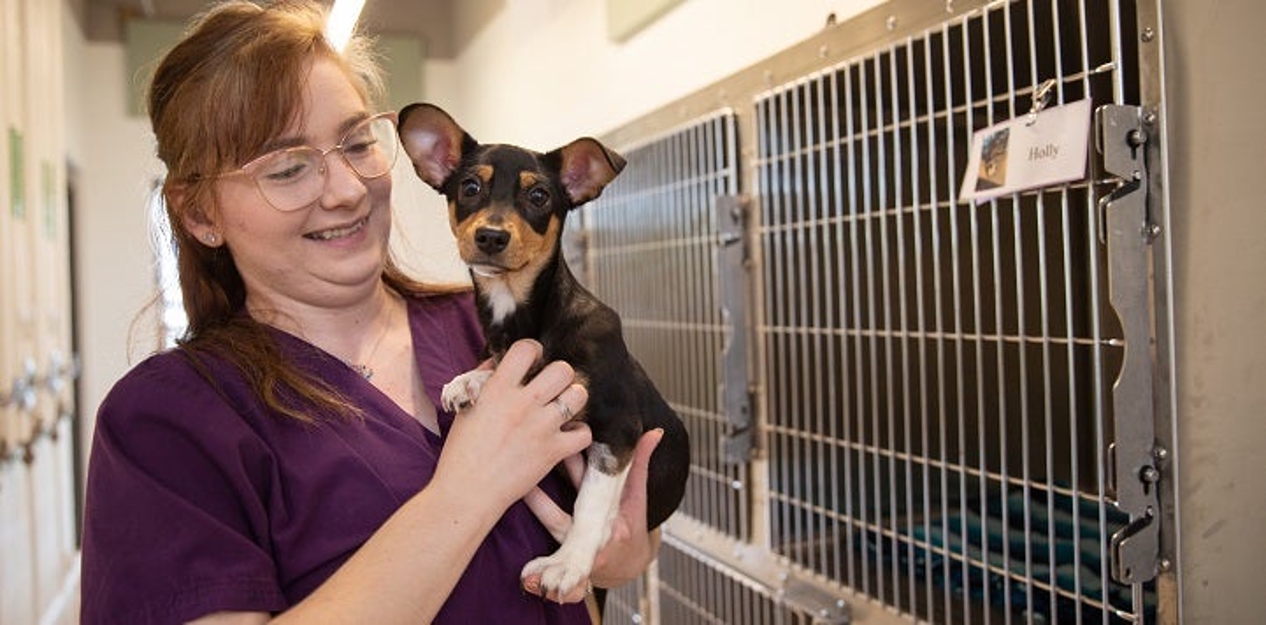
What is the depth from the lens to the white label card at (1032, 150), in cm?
116.9
